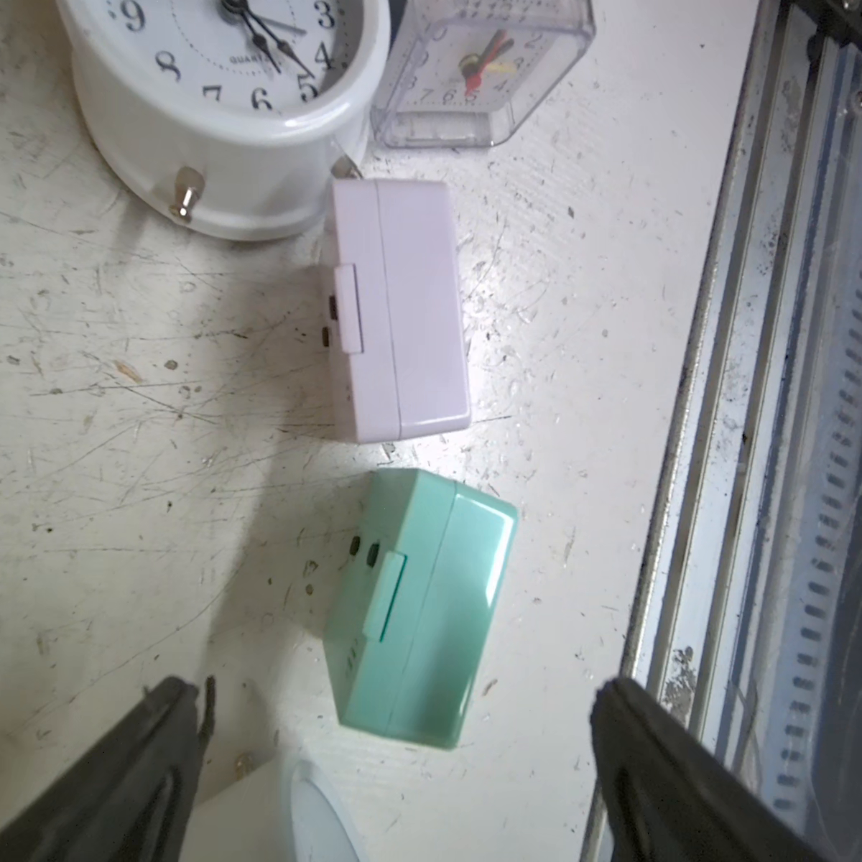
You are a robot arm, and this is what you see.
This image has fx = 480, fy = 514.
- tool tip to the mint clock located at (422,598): 26 millimetres.
